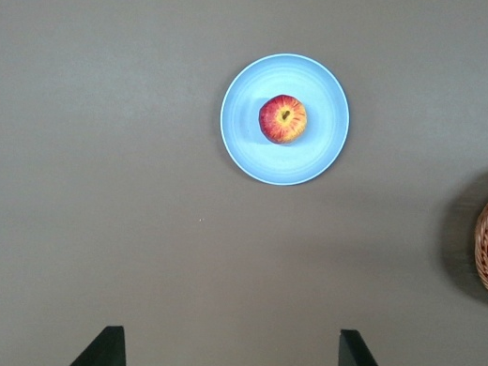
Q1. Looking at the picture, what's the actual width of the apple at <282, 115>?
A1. 6.8 centimeters

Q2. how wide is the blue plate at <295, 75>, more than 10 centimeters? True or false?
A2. true

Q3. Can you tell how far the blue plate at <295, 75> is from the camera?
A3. 56.1 centimeters

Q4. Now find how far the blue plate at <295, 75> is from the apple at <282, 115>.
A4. 9.1 centimeters

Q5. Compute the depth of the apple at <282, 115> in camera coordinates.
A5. 51.5 centimeters

